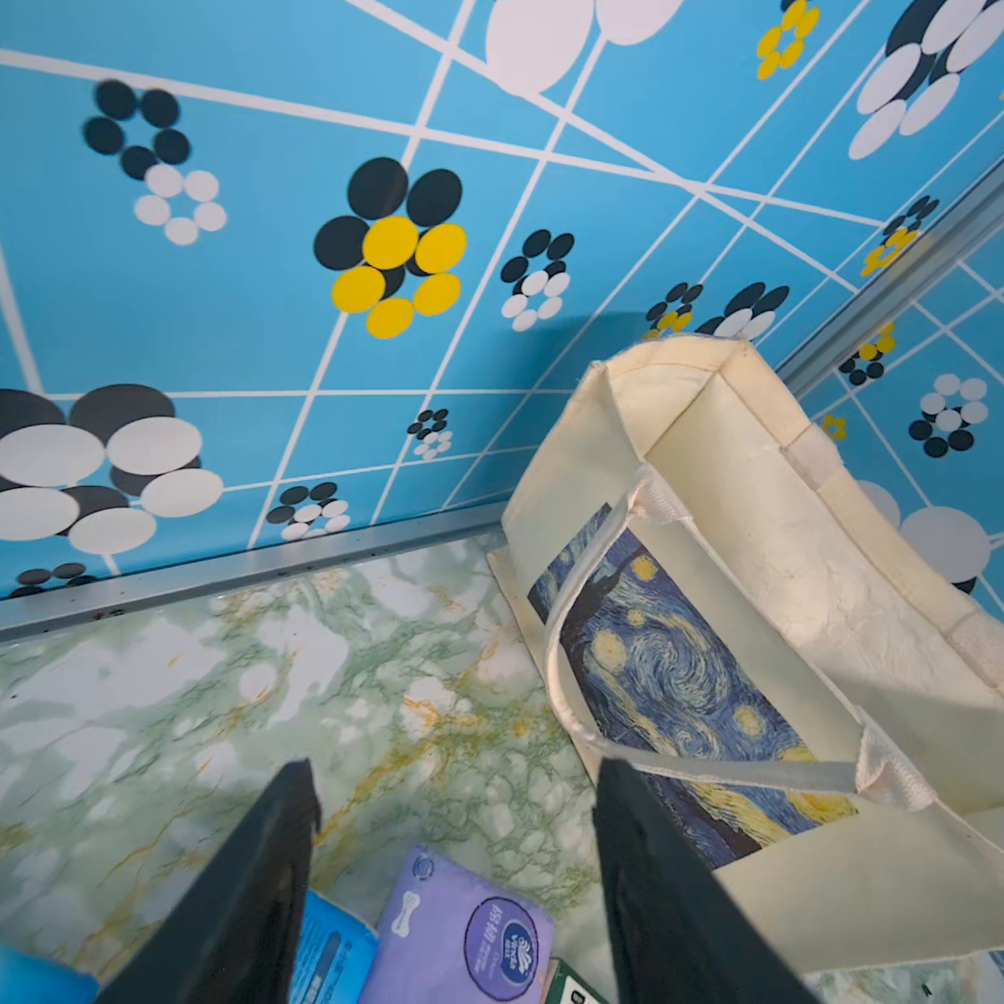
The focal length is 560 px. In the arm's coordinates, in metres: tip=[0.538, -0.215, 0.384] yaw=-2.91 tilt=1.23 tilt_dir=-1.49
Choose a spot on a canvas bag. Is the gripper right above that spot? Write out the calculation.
Canvas bag: at (984, 842)
Where the gripper would land: (223, 947)
Error right in the image ≈ 0.323 m
Error up in the image ≈ 0.030 m
Image right, in the arm's axes = (cos(yaw), sin(yaw)) = (cos(-2.91), sin(-2.91)) = (-0.973, -0.230)
Image up, in the arm's axes = (-sin(yaw), cos(yaw)) = (0.230, -0.973)
Move = error right × image right + error up × image up = 0.323 × (-0.973, -0.230) + 0.030 × (0.230, -0.973) = (-0.307, -0.103) m
Goal = tip + move = (0.538, -0.215) + (-0.307, -0.103) = (0.231, -0.318) m
Distance to move = √((-0.307)² + (-0.103)²) = 0.324 m
Lined up (within 0.02 m)? 0.324 ≥ 0.02, so no
